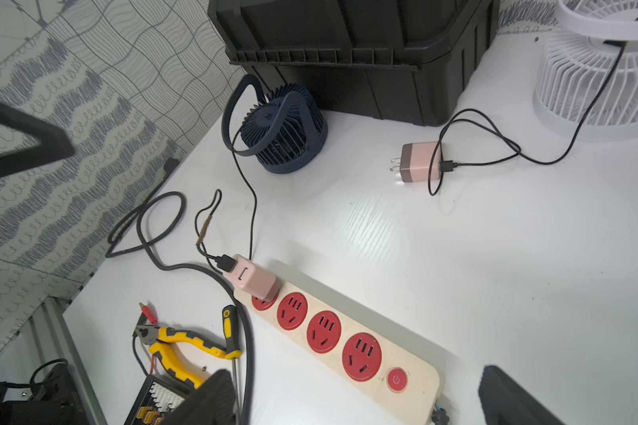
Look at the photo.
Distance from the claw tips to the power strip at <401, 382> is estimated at 146 millimeters.
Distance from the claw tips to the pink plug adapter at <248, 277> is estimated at 201 millimeters.
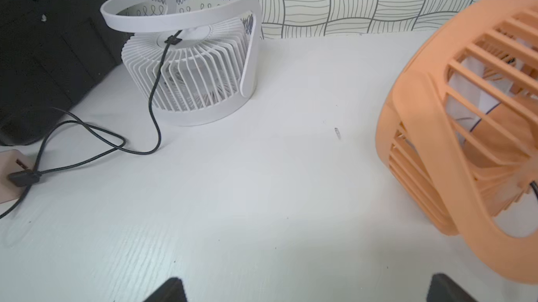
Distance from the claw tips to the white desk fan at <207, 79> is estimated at 227 millimeters.
